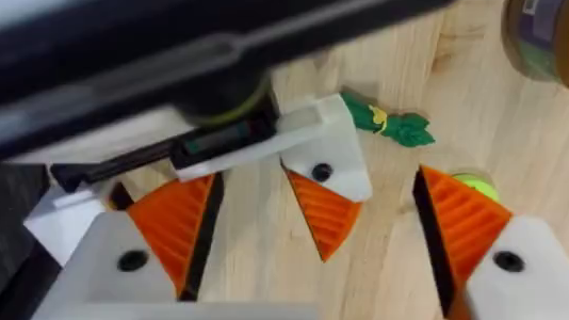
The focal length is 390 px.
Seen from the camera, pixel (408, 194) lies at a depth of 0.434 metres.
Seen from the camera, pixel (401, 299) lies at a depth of 0.508 metres.
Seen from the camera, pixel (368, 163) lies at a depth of 0.412 metres.
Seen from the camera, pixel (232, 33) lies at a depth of 0.058 metres.
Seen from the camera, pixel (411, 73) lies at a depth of 0.371 metres.
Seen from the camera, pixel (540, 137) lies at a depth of 0.417 metres.
